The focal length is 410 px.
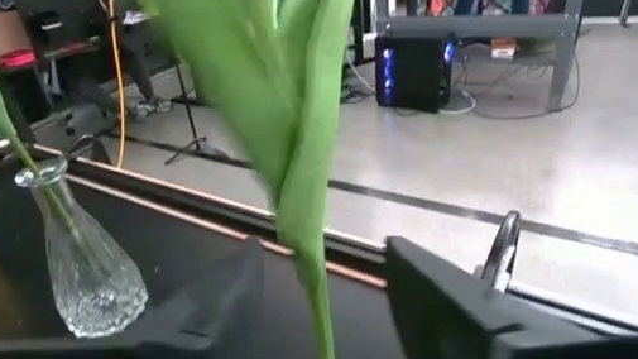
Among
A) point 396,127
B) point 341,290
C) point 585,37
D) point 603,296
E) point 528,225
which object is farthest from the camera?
point 585,37

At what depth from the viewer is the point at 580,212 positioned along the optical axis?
71.74 inches

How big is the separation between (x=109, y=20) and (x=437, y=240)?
2138 millimetres

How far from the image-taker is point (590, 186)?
1980mm

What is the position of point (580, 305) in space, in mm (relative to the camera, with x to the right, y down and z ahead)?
(193, 93, 313)

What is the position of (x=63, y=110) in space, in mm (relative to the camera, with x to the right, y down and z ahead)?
(-2062, -556, 3193)

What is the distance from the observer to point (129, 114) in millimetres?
3411

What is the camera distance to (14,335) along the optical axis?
1.116ft

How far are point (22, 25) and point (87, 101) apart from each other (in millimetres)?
1225

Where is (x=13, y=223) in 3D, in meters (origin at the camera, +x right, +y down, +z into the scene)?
(-0.394, 0.056, 0.502)

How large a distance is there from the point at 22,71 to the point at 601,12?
16.420 ft

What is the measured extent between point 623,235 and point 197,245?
5.977 ft

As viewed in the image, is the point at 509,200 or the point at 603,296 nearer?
the point at 603,296

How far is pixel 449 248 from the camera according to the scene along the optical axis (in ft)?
5.571

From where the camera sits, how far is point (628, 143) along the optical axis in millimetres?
2287

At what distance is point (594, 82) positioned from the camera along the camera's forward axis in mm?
3043

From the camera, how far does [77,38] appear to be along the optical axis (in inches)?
86.12

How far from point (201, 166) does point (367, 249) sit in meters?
2.292

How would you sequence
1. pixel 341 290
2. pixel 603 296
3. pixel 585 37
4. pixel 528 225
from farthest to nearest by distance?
1. pixel 585 37
2. pixel 528 225
3. pixel 603 296
4. pixel 341 290

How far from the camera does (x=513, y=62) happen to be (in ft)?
9.227

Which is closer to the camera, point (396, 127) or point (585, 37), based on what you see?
point (396, 127)

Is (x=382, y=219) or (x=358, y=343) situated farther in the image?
(x=382, y=219)

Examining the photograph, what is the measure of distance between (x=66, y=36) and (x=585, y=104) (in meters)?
3.158
